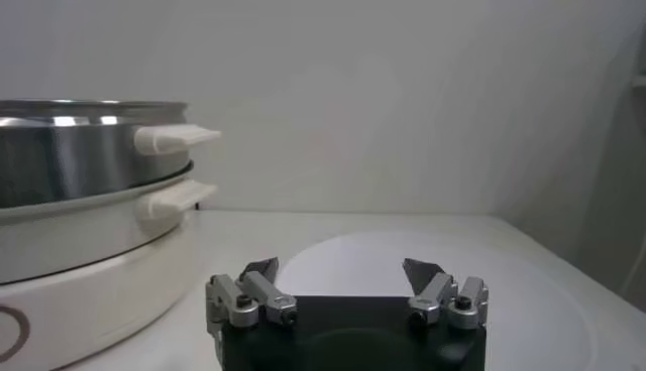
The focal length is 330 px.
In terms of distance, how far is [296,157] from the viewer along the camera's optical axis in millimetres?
668

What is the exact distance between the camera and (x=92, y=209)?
26.0cm

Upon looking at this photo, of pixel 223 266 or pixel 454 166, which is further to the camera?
pixel 454 166

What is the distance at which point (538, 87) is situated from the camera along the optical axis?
0.611 metres

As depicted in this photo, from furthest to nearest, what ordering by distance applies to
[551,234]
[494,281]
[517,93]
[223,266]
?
[551,234], [517,93], [223,266], [494,281]

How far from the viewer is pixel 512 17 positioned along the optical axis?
0.581 meters

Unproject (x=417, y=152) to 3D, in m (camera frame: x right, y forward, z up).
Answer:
(0.179, 0.654, 0.068)

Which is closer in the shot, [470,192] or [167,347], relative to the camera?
[167,347]

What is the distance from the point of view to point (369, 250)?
468 mm

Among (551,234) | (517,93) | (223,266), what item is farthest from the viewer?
(551,234)

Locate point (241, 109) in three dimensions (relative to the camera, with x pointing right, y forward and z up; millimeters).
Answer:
(-167, 648, 152)

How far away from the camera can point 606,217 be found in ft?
2.202

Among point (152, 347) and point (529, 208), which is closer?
point (152, 347)

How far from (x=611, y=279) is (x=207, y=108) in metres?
0.919

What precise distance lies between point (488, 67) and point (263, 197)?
500mm

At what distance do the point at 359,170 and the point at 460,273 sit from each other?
0.303m

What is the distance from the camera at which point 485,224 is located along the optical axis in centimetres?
63.5

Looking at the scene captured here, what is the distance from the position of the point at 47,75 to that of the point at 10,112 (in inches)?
22.44

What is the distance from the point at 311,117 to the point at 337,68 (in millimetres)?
104

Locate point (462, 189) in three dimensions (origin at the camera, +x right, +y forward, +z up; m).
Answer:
(0.276, 0.670, -0.004)

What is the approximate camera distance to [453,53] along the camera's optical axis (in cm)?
60.1

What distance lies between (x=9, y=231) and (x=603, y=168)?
876mm

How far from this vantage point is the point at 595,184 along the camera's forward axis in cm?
65.6
